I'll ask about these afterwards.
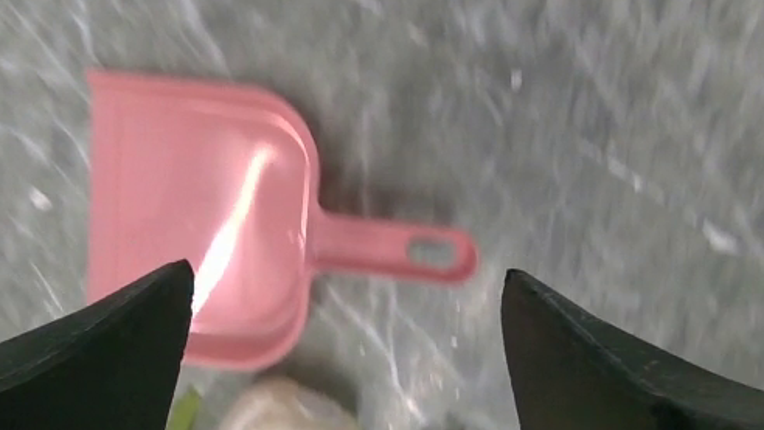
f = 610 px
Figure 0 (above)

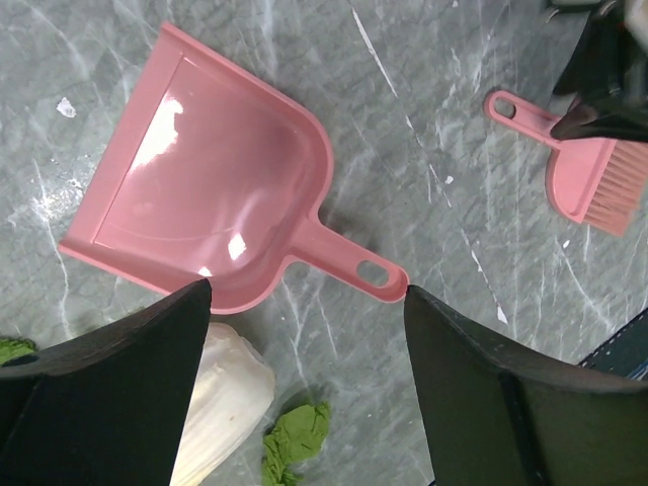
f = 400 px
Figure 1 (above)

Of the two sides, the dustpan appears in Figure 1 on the left.
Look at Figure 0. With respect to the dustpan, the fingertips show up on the right side of the frame.
